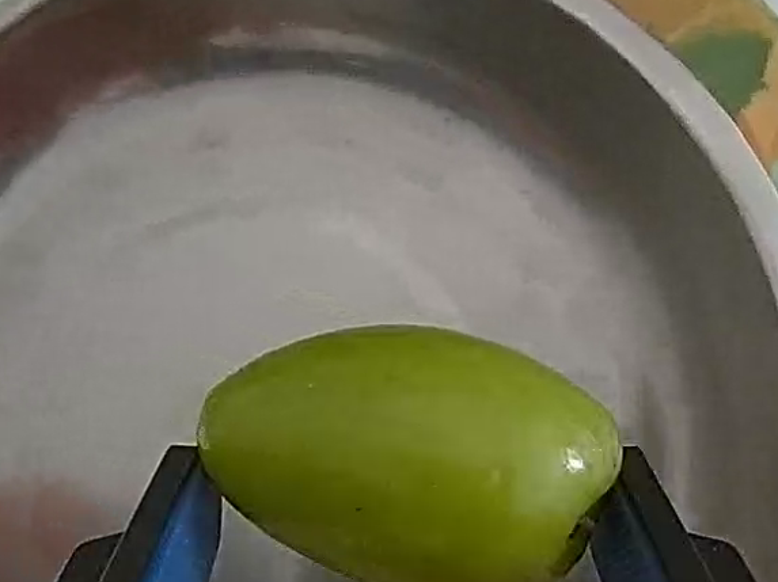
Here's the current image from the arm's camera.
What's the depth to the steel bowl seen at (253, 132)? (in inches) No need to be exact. Roughly 8in
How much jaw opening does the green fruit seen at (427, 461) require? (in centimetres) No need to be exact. Roughly 3cm
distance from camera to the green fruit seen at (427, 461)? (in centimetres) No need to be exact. Roughly 10cm
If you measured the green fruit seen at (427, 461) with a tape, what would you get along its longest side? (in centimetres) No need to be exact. Roughly 5cm
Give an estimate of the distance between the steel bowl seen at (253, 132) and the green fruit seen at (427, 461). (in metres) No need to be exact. Roughly 0.12m
